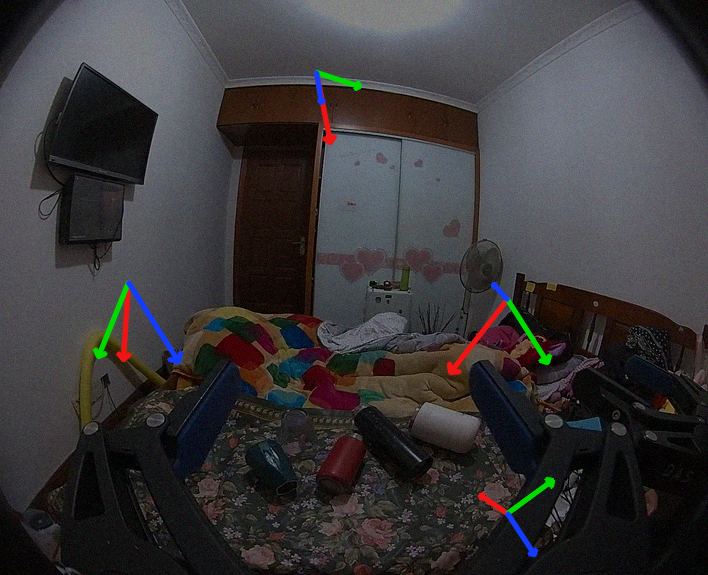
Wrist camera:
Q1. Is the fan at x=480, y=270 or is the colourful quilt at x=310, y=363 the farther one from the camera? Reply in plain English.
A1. I think the fan.

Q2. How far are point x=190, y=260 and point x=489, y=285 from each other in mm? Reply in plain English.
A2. About 2451 mm apart.

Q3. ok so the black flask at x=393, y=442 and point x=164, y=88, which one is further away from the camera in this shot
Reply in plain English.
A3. Point x=164, y=88 is the farther one.

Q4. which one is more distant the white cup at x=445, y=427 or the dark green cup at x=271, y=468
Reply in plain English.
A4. The farther one is the white cup.

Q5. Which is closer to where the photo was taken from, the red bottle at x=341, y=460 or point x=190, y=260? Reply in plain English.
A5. Should be the red bottle at x=341, y=460.

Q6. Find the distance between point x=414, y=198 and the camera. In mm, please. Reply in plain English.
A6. Its depth is about 2335 mm.

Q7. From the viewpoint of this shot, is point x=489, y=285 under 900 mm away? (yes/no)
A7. No

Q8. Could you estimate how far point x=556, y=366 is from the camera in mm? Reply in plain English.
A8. About 1042 mm from the camera.

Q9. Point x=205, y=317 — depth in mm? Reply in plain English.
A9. It's about 1047 mm away.

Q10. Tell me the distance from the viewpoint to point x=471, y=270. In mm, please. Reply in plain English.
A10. That's 1913 mm.

